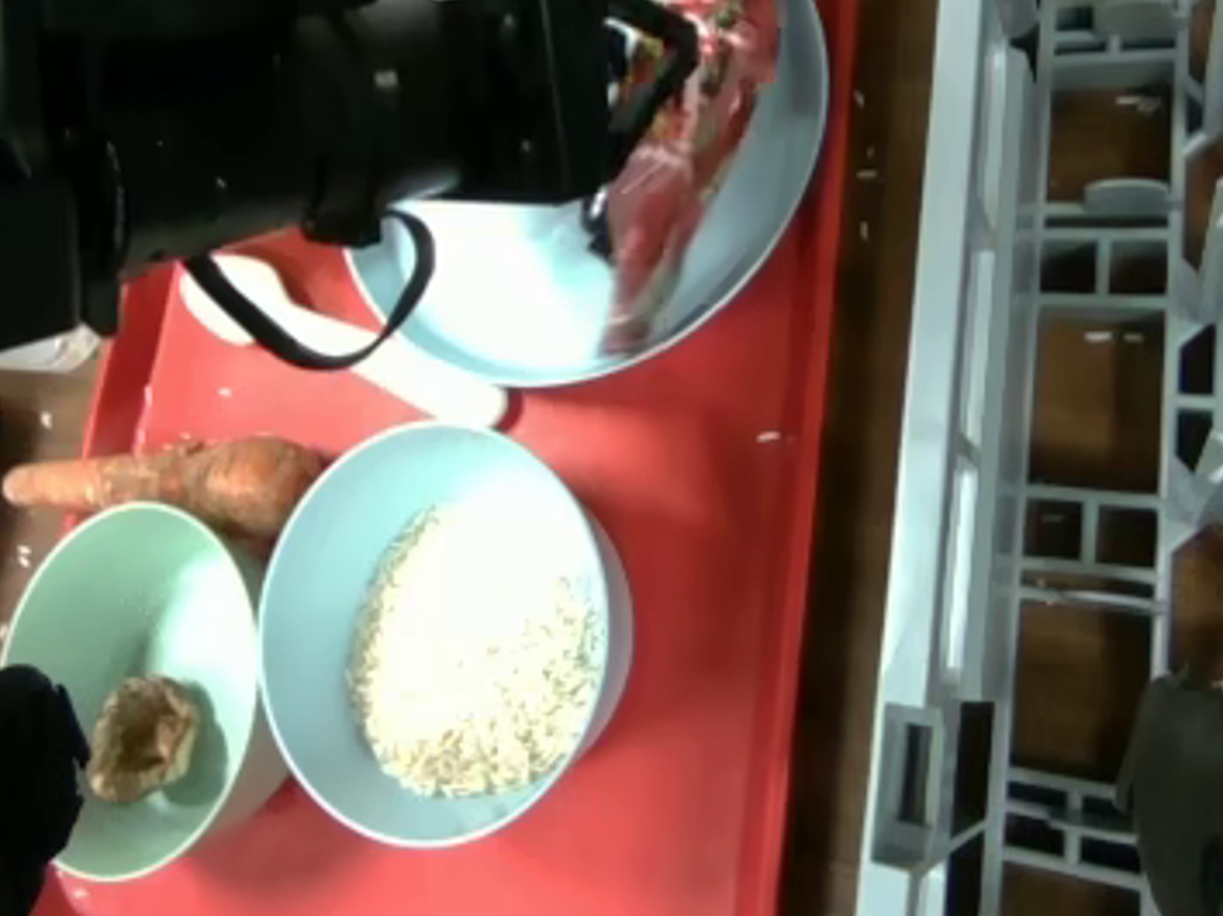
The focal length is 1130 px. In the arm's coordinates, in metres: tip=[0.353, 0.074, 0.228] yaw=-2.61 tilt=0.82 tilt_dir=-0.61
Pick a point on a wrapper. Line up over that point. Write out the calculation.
Wrapper: pixel (661, 181)
Where the gripper would land: (886, 695)
Offset right in the image ≈ -0.074 m
Offset up in the image ≈ 0.151 m
Image right, in the arm's axes = (cos(yaw), sin(yaw)) = (cos(-2.61), sin(-2.61)) = (-0.862, -0.507)
Image up, in the arm's axes = (-sin(yaw), cos(yaw)) = (0.507, -0.862)
Move = offset right * image right + offset up * image up = -0.074 * (-0.862, -0.507) + 0.151 * (0.507, -0.862) = (0.140, -0.093) m
New position = tip + move = (0.353, 0.074) + (0.140, -0.093) = (0.493, -0.019) m
Length of the move = sqrt(0.140^2 + (-0.093)^2) = 0.168 m
Already lined up (within 0.02 m)? 0.168 >= 0.02, so no
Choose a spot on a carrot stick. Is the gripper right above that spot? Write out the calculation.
Carrot stick: pixel (177, 475)
Where the gripper would land: (886, 695)
Offset right in the image ≈ -0.257 m
Offset up in the image ≈ 0.069 m
Image right, in the arm's axes = (cos(yaw), sin(yaw)) = (cos(-2.61), sin(-2.61)) = (-0.862, -0.507)
Image up, in the arm's axes = (-sin(yaw), cos(yaw)) = (0.507, -0.862)
Move = offset right * image right + offset up * image up = -0.257 * (-0.862, -0.507) + 0.069 * (0.507, -0.862) = (0.257, 0.071) m
New position = tip + move = (0.353, 0.074) + (0.257, 0.071) = (0.610, 0.145) m
Length of the move = sqrt(0.257^2 + 0.071^2) = 0.267 m
Lined up (within 0.02 m)? 0.267 >= 0.02, so no
